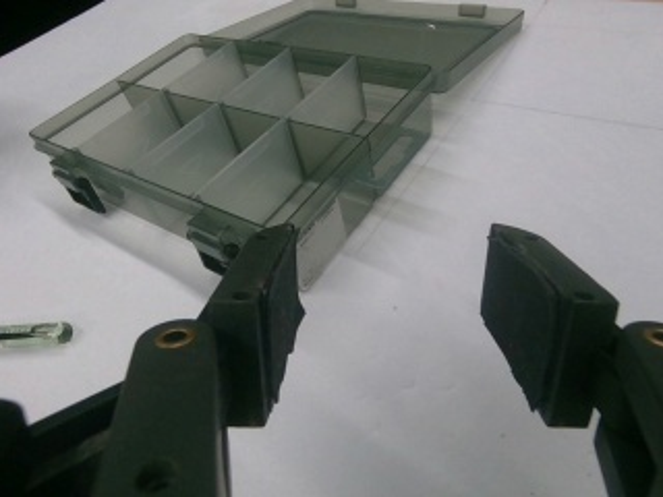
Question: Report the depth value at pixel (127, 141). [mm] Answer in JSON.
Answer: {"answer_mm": 264}

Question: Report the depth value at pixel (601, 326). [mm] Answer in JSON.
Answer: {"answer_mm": 69}

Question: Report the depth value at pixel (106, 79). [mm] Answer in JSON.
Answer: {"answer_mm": 409}

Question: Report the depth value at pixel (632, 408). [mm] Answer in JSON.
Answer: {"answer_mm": 59}

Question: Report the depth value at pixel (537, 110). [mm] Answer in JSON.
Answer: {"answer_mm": 253}

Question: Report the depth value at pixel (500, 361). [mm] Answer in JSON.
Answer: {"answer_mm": 161}

